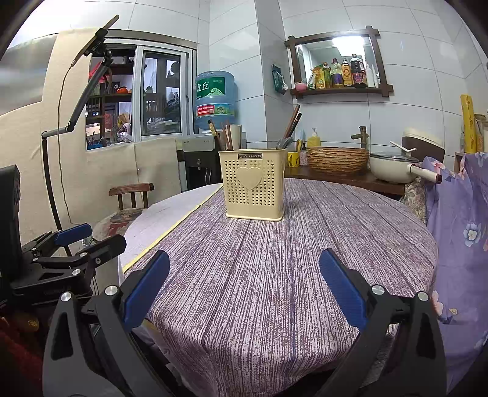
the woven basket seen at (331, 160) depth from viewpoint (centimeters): 86
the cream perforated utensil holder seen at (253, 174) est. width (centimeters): 13
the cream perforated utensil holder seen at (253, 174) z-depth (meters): 0.39
